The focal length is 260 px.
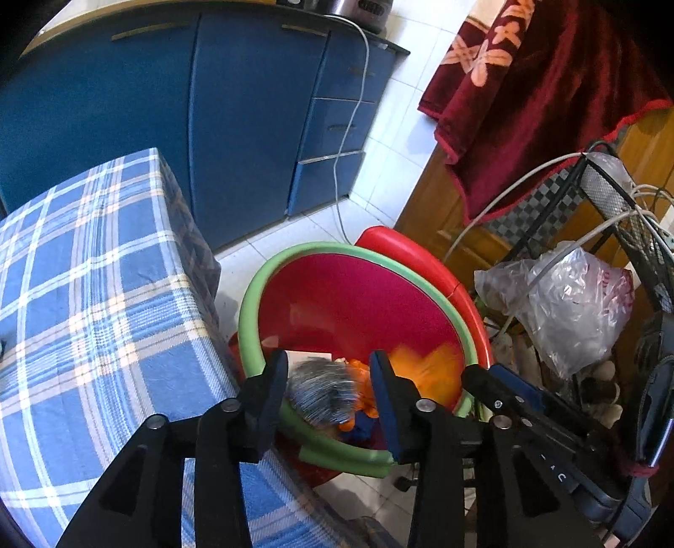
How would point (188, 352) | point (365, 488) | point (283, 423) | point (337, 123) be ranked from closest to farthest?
point (188, 352)
point (283, 423)
point (365, 488)
point (337, 123)

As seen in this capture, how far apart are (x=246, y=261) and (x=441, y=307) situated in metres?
0.71

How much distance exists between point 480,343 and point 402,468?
20.61 inches

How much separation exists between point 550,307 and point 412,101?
0.92m

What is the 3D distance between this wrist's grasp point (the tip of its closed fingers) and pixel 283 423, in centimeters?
7.8

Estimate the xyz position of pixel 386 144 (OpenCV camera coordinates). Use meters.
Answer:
(0.234, -0.604, 0.957)

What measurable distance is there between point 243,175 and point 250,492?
0.75 meters

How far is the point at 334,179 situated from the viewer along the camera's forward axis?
3.107ft

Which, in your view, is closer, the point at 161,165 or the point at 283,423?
the point at 283,423

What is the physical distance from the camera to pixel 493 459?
0.175 feet

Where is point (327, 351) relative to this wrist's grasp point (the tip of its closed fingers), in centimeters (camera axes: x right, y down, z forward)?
(-0.7, 7.2, 30.2)

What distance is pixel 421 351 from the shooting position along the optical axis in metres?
0.34

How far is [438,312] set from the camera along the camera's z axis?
1.010 feet

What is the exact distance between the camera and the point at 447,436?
2.40 inches

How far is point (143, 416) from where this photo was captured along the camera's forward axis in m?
0.10

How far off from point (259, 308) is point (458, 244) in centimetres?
86.9

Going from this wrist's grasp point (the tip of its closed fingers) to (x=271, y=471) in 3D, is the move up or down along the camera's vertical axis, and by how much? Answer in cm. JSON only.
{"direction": "down", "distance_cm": 5.6}

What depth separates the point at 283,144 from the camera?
0.70 meters

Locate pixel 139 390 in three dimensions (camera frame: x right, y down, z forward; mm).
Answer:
(-104, 55, 104)

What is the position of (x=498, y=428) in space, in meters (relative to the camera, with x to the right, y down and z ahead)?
(0.054, 0.045, 0.062)

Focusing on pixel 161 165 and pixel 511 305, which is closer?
pixel 161 165

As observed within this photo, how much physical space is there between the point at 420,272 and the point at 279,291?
18.8cm

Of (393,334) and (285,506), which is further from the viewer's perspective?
(393,334)

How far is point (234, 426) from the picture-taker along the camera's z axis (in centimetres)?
7.0

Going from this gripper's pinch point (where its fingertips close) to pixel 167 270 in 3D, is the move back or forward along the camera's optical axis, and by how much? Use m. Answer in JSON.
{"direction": "forward", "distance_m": 0.020}

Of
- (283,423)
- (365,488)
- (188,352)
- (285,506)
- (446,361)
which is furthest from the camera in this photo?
(365,488)

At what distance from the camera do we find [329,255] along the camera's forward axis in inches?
12.06
